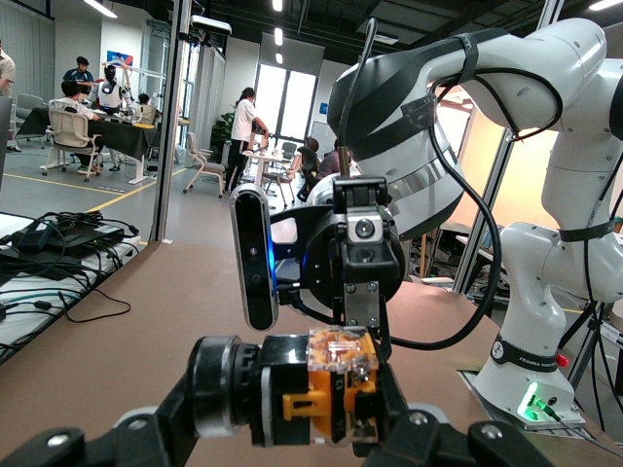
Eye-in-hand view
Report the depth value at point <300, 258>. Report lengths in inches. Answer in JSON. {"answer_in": 12.4}
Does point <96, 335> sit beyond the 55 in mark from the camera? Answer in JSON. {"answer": false}
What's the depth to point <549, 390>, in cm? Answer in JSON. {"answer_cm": 78.8}
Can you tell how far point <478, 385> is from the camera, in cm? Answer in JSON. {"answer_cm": 86.4}
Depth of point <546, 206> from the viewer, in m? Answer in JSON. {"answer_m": 0.687}
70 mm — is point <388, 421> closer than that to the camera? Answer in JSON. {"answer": false}
